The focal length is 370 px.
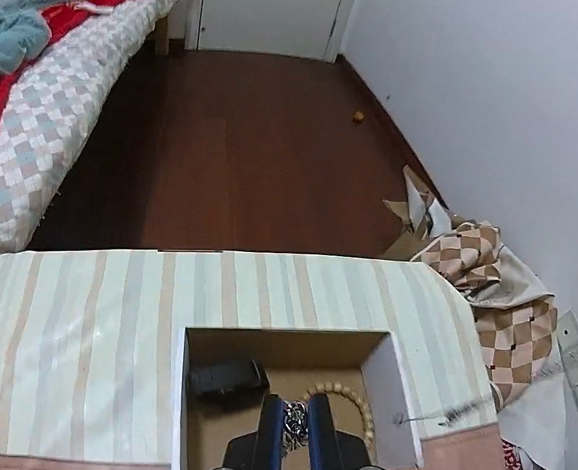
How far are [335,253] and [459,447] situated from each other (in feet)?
2.521

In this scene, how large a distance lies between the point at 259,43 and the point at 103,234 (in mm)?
1629

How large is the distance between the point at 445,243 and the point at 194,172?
78.5cm

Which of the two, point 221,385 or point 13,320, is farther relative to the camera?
point 13,320

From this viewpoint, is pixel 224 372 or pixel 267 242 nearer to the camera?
pixel 224 372

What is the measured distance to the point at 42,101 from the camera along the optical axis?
535 millimetres

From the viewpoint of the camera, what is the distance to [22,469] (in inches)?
7.97

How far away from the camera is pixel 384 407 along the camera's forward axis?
0.282 m

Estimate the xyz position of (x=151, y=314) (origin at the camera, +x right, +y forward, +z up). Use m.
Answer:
(-0.133, 0.334, -0.072)

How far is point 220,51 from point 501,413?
2.183 metres

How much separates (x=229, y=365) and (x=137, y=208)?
86.3 centimetres

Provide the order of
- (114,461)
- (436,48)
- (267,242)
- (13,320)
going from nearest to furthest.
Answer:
(114,461)
(13,320)
(267,242)
(436,48)

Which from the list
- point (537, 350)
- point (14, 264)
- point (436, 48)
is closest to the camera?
point (14, 264)

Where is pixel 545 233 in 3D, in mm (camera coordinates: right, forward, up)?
(643, 779, 35)

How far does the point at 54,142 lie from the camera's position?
1.623 feet

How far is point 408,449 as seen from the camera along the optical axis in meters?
0.233

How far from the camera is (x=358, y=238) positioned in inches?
43.81

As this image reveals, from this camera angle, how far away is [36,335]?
28.9cm

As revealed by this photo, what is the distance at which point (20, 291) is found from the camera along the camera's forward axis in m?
0.317

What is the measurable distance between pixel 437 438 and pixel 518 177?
836mm

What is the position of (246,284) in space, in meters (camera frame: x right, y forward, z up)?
(-0.044, 0.379, -0.050)

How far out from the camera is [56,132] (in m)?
0.510
